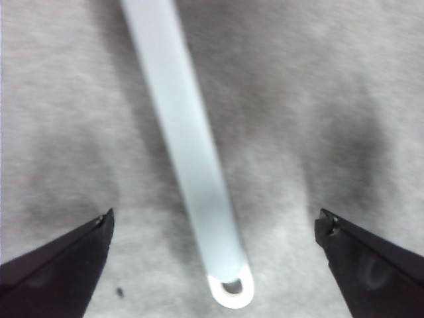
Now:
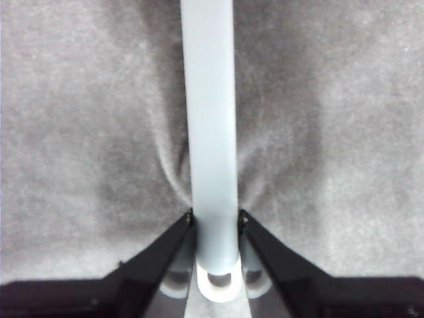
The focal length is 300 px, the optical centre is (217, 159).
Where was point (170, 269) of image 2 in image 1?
on the gripper
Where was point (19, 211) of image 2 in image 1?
hidden
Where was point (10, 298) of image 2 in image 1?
on the gripper
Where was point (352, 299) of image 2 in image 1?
on the gripper
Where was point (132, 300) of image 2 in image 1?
on the gripper
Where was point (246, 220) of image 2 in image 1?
on the gripper
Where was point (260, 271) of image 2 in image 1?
on the gripper
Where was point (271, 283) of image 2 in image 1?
on the gripper
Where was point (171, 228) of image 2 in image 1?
on the gripper
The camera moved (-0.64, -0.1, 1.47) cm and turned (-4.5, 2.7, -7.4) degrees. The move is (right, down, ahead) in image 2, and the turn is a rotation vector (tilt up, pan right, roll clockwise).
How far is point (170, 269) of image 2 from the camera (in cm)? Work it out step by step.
Match in image 1: it moves with the camera, so can't triangulate
Estimated depth ~ 8.9 cm
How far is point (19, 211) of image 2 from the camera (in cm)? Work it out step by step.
Match in image 1: hidden, so can't triangulate
Estimated depth ~ 12.6 cm
